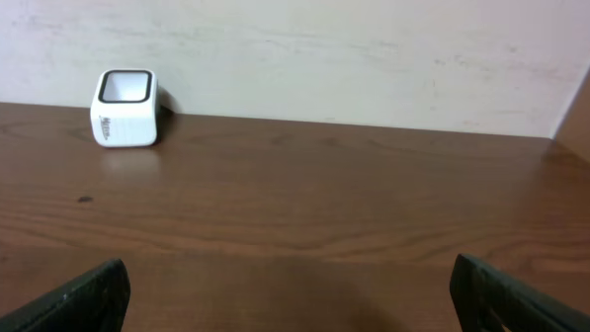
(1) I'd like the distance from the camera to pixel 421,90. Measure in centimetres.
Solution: Approx. 58.4 cm
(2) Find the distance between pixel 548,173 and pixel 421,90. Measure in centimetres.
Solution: Approx. 24.1 cm
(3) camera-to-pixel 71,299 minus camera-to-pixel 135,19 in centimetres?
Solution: Approx. -43.6 cm
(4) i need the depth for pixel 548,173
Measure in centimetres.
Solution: Approx. 52.2 cm
